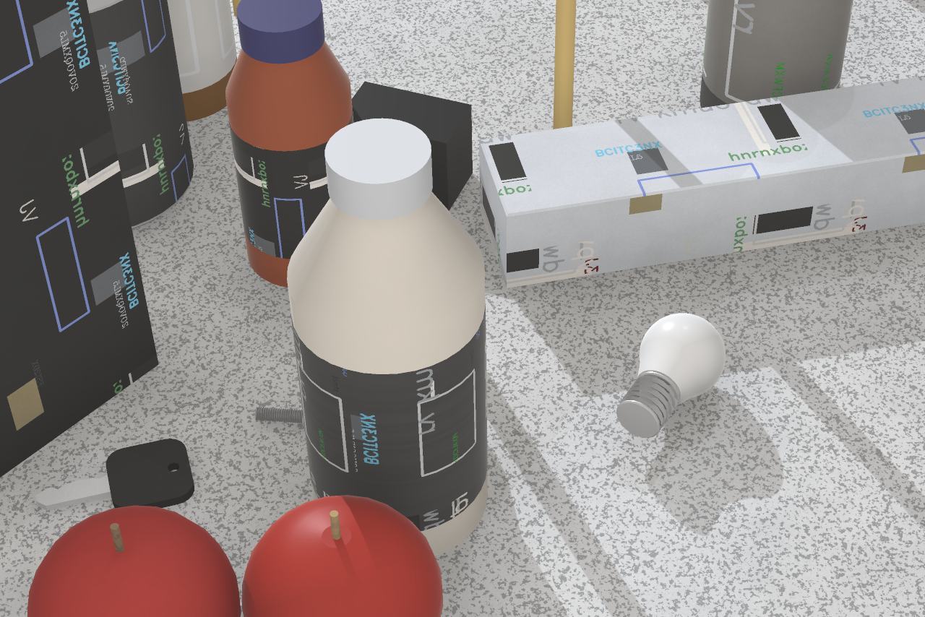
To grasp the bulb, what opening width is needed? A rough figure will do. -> 26 millimetres
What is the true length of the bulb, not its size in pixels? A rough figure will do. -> 47 millimetres
